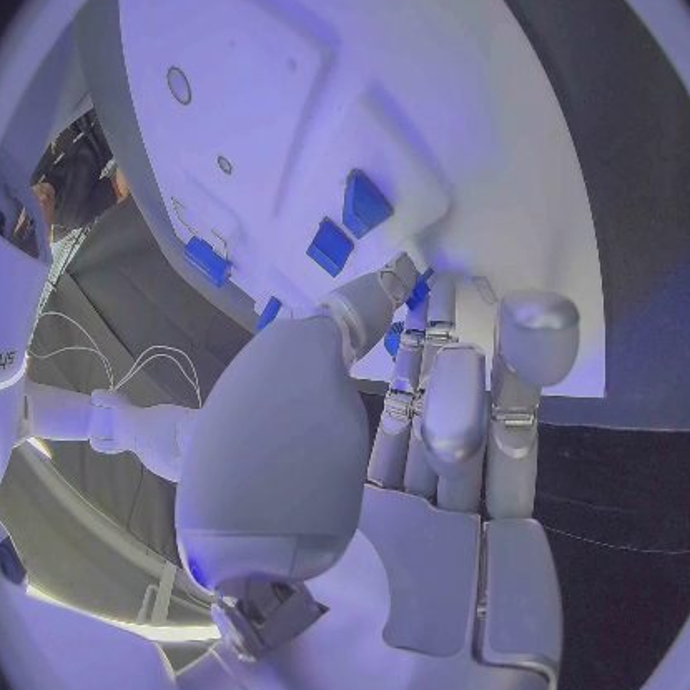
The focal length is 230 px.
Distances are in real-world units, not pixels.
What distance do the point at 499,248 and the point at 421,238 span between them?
0.133 ft

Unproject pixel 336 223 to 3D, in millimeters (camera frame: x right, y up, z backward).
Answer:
(-5, 55, -122)

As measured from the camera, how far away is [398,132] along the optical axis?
2.84 inches

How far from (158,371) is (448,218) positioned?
158.8cm

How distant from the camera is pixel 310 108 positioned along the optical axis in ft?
0.254

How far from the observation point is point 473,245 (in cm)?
9.5

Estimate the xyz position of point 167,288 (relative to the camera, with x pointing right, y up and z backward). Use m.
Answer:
(-1.271, 0.331, -1.318)

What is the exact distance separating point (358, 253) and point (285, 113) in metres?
0.076

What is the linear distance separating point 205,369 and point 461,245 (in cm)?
164.4

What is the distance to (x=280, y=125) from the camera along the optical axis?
0.283 feet

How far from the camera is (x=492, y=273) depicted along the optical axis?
0.099 meters

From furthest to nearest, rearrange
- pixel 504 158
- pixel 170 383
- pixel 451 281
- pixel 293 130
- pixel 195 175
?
pixel 170 383 > pixel 195 175 > pixel 451 281 > pixel 293 130 > pixel 504 158

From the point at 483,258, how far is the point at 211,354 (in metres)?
1.672

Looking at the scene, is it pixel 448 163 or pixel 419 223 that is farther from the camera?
pixel 419 223

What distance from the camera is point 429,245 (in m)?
0.111

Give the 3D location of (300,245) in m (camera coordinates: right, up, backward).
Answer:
(-0.035, 0.062, -0.169)

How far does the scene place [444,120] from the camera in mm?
62

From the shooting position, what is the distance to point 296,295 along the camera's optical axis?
24.7 centimetres

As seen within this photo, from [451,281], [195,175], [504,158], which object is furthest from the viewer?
[195,175]

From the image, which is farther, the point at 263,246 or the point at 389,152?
the point at 263,246

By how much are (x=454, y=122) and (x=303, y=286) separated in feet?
0.610

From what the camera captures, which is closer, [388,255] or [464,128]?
[464,128]

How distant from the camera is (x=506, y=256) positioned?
0.289 feet
